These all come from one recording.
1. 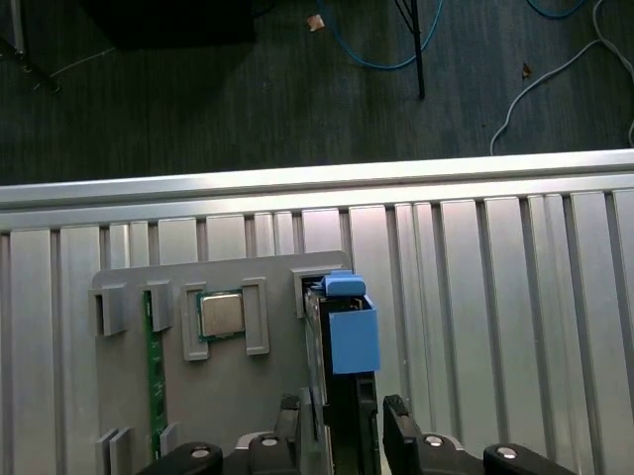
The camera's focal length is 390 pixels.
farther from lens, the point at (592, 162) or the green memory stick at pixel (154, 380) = point at (592, 162)
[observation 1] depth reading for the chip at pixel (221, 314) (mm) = 300
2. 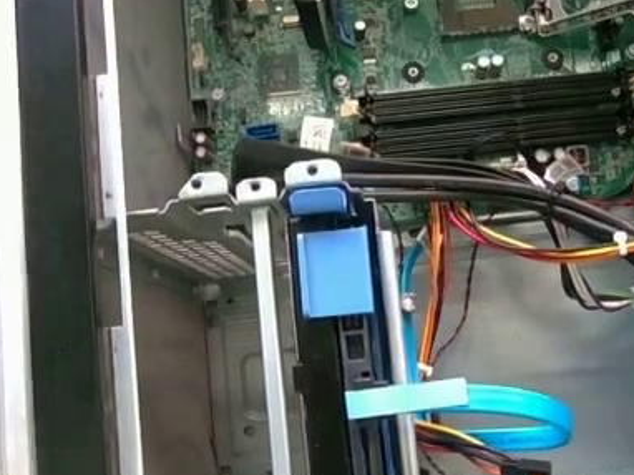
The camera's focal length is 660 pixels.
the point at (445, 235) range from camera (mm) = 283
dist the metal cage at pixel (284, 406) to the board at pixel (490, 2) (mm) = 263
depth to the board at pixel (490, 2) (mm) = 361
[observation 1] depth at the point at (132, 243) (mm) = 316
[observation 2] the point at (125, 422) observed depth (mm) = 190
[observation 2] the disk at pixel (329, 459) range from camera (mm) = 193
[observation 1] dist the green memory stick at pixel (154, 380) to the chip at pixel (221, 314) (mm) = 67
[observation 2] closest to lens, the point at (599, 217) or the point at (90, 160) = point at (90, 160)
